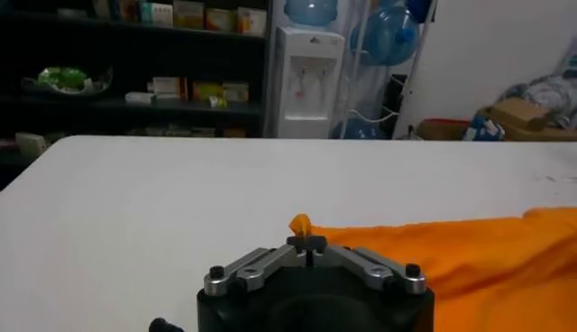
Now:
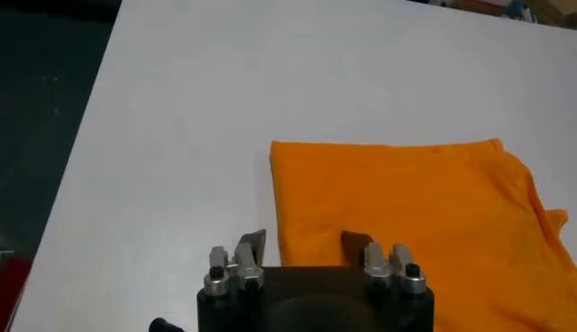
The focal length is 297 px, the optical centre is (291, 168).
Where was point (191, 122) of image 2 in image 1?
out of view
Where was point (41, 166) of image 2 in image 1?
out of view
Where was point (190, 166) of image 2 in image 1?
out of view
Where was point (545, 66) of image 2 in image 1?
[483, 183]
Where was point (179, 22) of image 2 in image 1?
[62, 197]
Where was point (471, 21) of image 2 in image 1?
[399, 148]
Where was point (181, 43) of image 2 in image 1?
[48, 221]
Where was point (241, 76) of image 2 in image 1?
[99, 251]
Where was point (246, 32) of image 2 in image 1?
[133, 198]
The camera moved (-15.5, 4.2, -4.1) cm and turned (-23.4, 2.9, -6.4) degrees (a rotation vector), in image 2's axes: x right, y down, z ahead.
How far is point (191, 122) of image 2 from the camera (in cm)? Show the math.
Match in image 1: out of view, so can't triangulate
Depth by eye ~ 28.0 cm
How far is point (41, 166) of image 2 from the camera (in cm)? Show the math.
Match in image 1: out of view, so can't triangulate
Depth by eye ~ 103.0 cm
